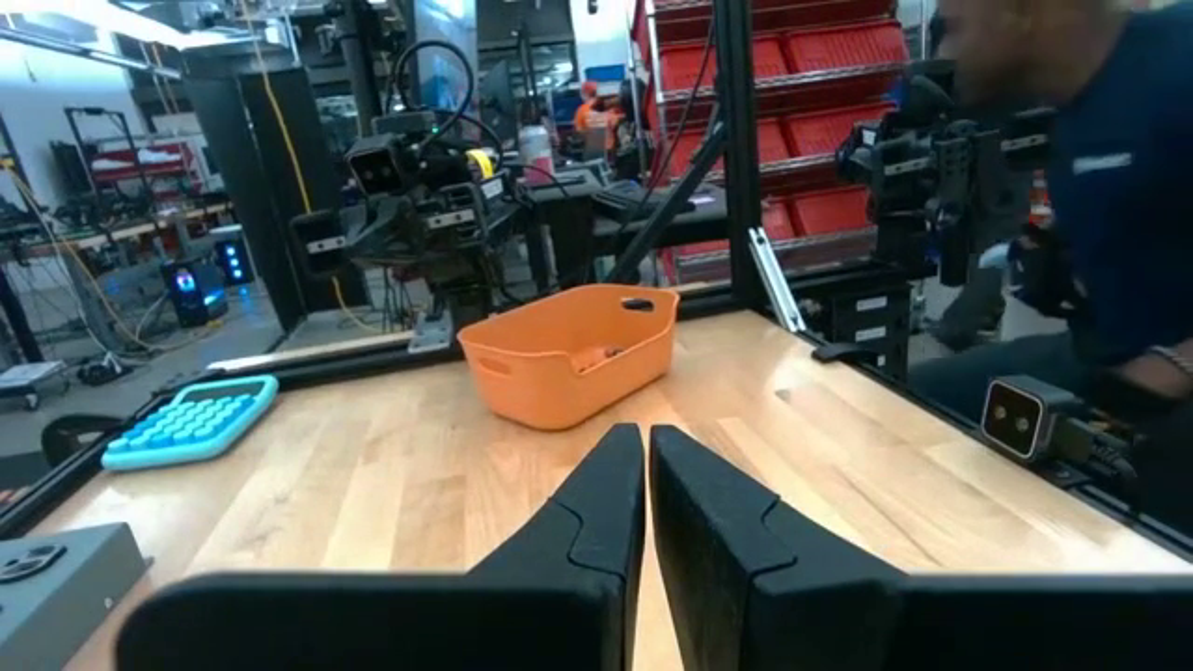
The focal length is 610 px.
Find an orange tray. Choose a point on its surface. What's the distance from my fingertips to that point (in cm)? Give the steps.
Where the fingertips would meet: at (657, 447), depth ~ 11.0 cm
Orange tray: at (616, 323), depth ~ 66.7 cm
Forward = object depth - fingertip depth = 66.7 - 11.0 = 55.7 cm
Right of the fingertips ~ 0.6 cm
Down from the fingertips ~ -3.9 cm
Straight-line distance = sqrt(forward**2 + right**2 + down**2) = sqrt(55.7**2 + 0.6**2 + (-3.9)**2) = 55.8 cm
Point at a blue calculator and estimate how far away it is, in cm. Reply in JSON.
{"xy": [192, 429], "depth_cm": 56.9}
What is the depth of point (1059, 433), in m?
0.380
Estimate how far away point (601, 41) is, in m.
3.645
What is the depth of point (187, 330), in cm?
459.4
